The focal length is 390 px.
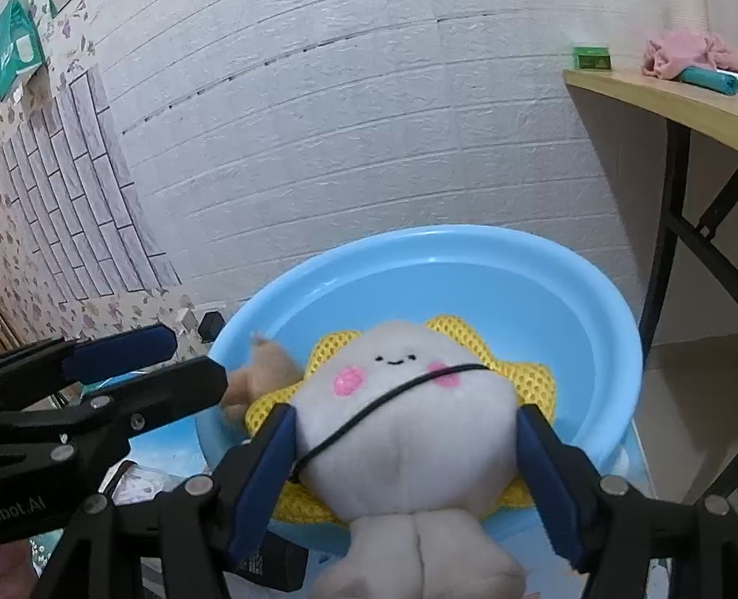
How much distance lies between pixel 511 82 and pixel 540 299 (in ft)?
1.519

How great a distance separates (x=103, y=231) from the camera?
32.71 inches

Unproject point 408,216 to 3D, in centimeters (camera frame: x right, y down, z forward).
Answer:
(7.3, -15.4, 70.2)

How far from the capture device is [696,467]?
56.8 centimetres

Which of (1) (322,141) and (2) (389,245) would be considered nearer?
(2) (389,245)

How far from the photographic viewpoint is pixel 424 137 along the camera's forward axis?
23.99 inches

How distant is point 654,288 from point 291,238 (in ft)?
2.370

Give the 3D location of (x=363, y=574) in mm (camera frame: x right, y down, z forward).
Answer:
(-3, 64, 73)

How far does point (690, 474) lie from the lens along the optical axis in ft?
1.857

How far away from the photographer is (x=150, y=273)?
34.87 inches

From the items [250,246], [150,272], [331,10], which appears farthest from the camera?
[150,272]

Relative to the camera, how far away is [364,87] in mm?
574

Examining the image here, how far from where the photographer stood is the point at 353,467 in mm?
98

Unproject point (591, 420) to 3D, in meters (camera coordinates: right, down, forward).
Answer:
(0.095, 0.053, 0.140)

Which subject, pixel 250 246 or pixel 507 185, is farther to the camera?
pixel 250 246

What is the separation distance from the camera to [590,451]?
11.9cm

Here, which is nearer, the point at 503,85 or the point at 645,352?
the point at 503,85

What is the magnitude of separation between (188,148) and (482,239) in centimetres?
65.4

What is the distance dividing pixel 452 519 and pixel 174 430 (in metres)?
0.319

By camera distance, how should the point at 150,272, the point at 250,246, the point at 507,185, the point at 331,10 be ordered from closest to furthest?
1. the point at 331,10
2. the point at 507,185
3. the point at 250,246
4. the point at 150,272

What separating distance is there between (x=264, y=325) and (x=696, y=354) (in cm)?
107.2

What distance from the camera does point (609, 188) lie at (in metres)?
0.590

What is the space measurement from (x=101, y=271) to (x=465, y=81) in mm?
1037
